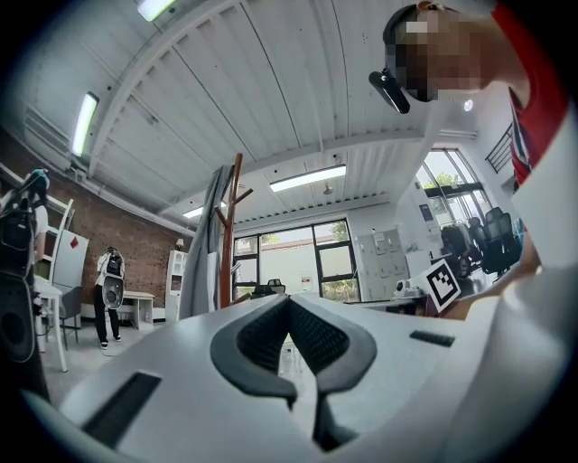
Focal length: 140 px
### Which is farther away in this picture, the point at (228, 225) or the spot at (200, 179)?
The spot at (200, 179)

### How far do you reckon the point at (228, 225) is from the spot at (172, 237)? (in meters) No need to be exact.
4.3 metres

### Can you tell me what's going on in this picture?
A wide fisheye view from a gripper shows a bright, high-ceilinged room with large windows, a wooden coat rack, office chairs and a few people, one of them leaning in close on the right.

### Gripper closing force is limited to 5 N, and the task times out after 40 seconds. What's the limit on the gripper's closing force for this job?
The closing force is limited to 5 N.

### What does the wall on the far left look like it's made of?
Brick

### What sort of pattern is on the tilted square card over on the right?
A black and white blocky marker

